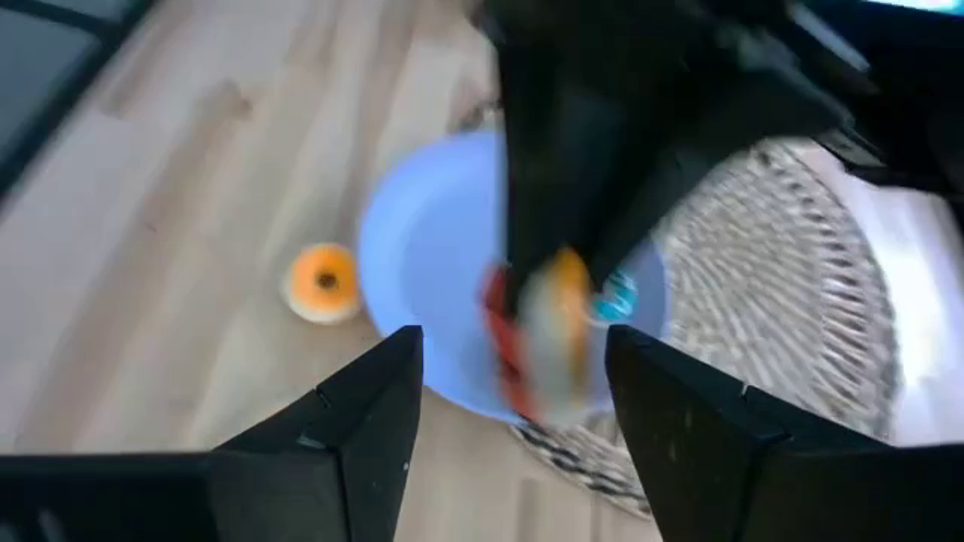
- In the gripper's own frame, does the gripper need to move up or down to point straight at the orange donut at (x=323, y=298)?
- Move the gripper down.
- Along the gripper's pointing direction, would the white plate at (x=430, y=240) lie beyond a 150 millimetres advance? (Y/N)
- Y.
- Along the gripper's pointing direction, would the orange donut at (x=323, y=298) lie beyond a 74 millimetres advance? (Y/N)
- Y.
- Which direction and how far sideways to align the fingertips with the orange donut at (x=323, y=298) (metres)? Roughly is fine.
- That's 0.10 metres left.
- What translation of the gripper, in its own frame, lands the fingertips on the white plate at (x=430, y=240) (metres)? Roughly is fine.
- Go 0.04 metres left, 0.04 metres down and 0.21 metres forward.
